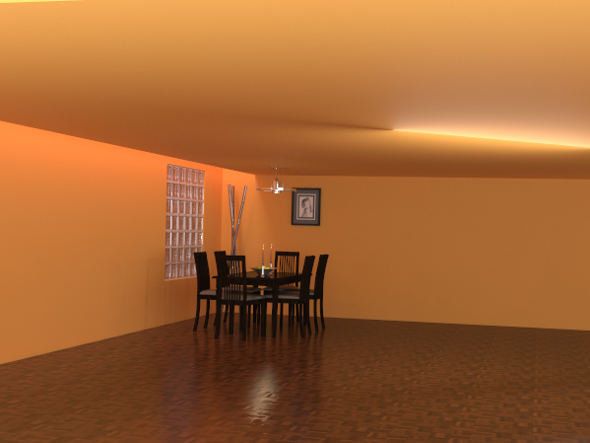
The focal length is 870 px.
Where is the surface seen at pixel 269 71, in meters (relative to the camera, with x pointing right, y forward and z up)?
(-0.10, 3.66, 0.62)

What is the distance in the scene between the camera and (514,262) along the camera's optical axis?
9998mm

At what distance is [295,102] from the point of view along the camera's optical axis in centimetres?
451

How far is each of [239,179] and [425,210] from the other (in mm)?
2342

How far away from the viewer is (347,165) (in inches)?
346

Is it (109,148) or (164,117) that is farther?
(109,148)

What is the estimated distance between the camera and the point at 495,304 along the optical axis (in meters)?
10.0

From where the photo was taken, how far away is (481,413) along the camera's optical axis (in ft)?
16.7

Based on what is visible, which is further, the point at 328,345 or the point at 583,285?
the point at 583,285

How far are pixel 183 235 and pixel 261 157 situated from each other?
212 cm

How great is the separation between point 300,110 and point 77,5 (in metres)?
2.24

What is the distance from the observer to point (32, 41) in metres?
3.23

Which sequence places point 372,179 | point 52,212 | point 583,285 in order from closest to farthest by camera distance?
point 52,212 < point 583,285 < point 372,179

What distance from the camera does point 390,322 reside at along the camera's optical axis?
10183 millimetres

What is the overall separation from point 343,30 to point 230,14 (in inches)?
15.1

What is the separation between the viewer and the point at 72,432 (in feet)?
14.7

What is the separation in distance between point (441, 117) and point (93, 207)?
3.97m

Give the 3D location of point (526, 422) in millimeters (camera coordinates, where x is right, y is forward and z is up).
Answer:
(1317, 4878, -1143)

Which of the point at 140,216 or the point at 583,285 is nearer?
the point at 140,216

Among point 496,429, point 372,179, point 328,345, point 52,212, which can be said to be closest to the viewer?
point 496,429

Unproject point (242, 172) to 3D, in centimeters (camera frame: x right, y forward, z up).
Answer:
(-61, 1040, 58)

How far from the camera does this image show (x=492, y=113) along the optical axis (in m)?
4.70

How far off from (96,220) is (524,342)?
4261 mm
